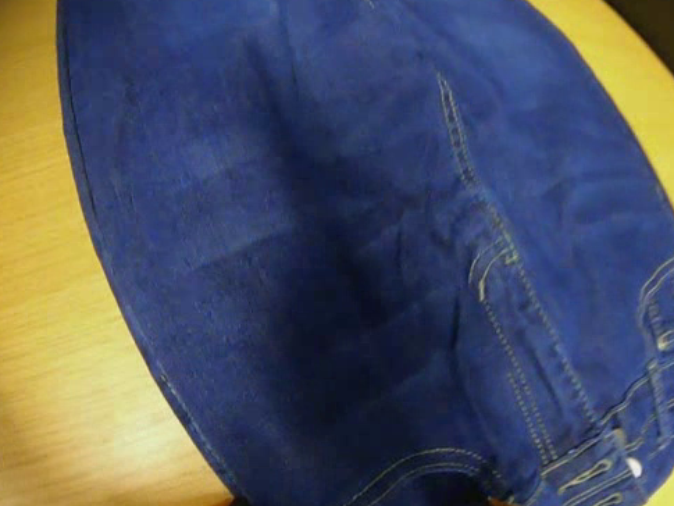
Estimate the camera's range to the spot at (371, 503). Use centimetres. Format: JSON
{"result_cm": 13.3}
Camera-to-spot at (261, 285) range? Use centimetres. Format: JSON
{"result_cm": 15.2}
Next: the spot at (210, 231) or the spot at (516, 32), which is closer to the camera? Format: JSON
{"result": "spot at (210, 231)"}
